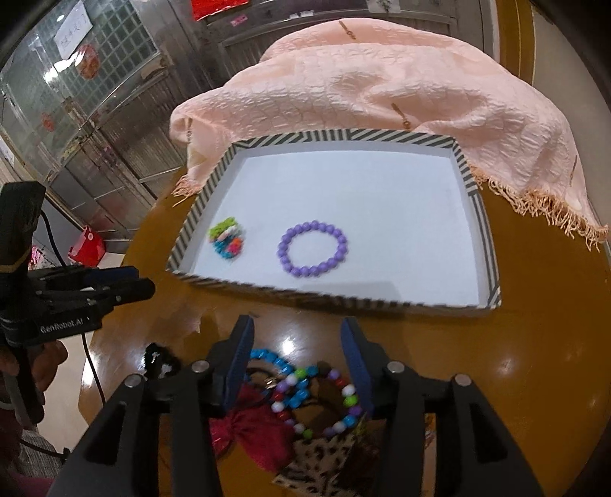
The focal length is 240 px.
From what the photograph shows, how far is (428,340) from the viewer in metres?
0.17

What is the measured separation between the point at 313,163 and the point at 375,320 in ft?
0.73

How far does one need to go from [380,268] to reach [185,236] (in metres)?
0.22

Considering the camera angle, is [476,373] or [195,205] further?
[195,205]

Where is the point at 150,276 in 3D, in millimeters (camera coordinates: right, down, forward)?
(-212, 22, 295)

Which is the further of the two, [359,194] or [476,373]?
[359,194]

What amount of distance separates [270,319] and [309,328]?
0.128 feet

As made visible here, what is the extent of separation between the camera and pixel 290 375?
0.17 meters

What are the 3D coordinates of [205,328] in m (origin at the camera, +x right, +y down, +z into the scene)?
(-0.096, 0.071, 0.230)

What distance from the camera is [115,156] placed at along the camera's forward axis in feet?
2.89

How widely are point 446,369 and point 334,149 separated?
300 millimetres

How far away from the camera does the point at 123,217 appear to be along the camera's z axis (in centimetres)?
145.9

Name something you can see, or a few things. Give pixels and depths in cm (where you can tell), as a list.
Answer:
- red bow [248, 432]: 14.5 cm
- black scrunchie [160, 358]: 21.7 cm
- purple bead bracelet [313, 248]
- striped-rim white tray [344, 137]: 28.1 cm
- round brown table [535, 363]
- pink fringed shawl [382, 99]: 26.7 cm

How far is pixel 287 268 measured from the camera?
0.23 meters

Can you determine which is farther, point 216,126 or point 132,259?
point 216,126

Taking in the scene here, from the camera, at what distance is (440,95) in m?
0.20

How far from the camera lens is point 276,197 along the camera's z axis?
28.9 cm

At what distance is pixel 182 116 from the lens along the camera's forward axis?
1.064ft
